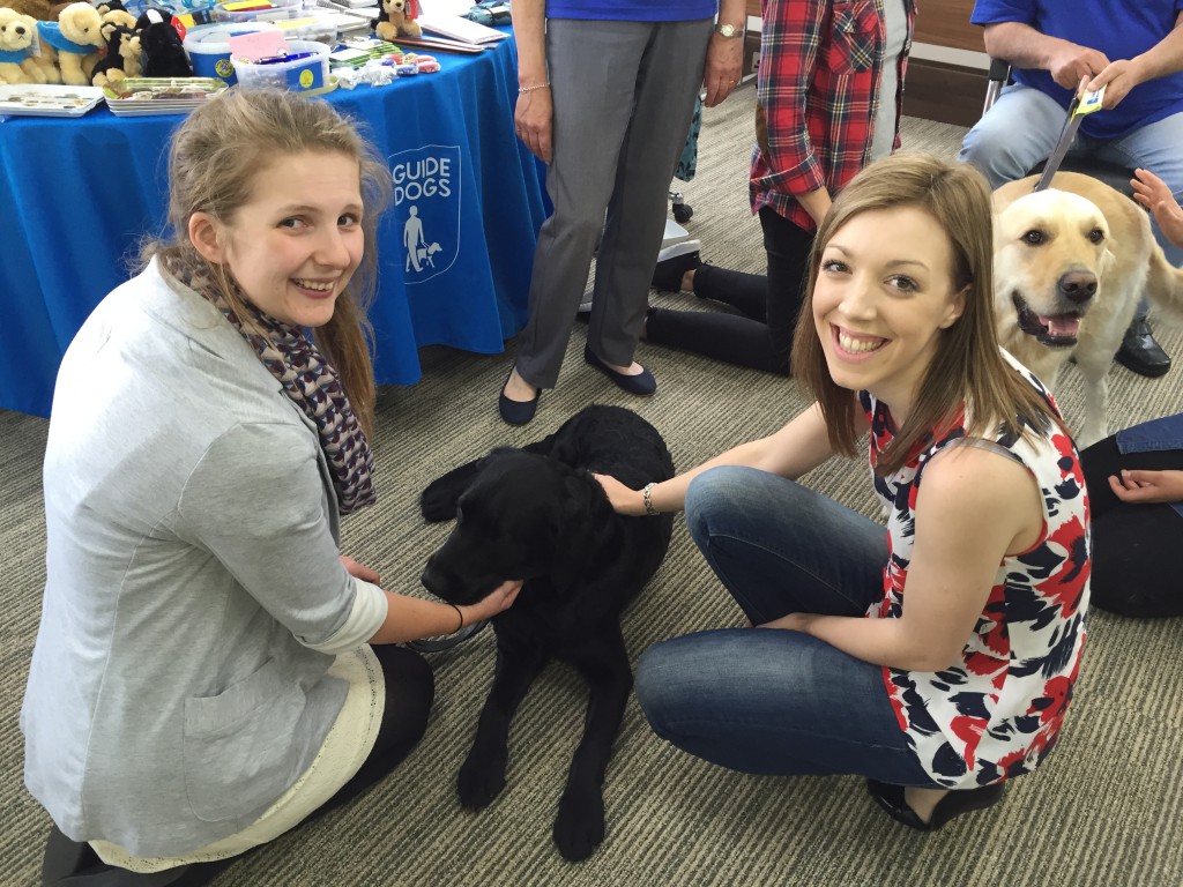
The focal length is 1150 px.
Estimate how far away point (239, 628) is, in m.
1.470
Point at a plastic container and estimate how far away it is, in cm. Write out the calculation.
Position in the image: (288, 69)
Edges: (238, 77), (328, 62)
Size in the image = √((328 - 238)² + (77 - 62)²) = 91 px
Real size ≈ 16.5 cm
Depth = focal length × real size / size in the image = 1150 × 16.5 / 91 = 208.5 cm
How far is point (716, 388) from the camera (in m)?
2.753
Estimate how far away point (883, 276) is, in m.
1.394
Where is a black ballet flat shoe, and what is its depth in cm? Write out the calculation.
Position in the image: (939, 810)
Edges: (876, 802), (1001, 797)
Size in the image = √((1001 - 876)² + (802 - 797)²) = 125 px
Real size ≈ 18.5 cm
Depth = focal length × real size / size in the image = 1150 × 18.5 / 125 = 170.2 cm
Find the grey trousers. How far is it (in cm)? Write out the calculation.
Position in the image: (608, 179)
Edges: (551, 385), (640, 22)
Size in the image = √((640 - 551)² + (385 - 22)²) = 374 px
Real size ≈ 77.4 cm
Depth = focal length × real size / size in the image = 1150 × 77.4 / 374 = 238.0 cm
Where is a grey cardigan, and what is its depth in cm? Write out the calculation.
Position in the image: (181, 584)
Edges: (171, 854), (181, 287)
Size in the image = √((181 - 171)² + (854 - 287)²) = 567 px
Real size ≈ 68.8 cm
Depth = focal length × real size / size in the image = 1150 × 68.8 / 567 = 139.5 cm
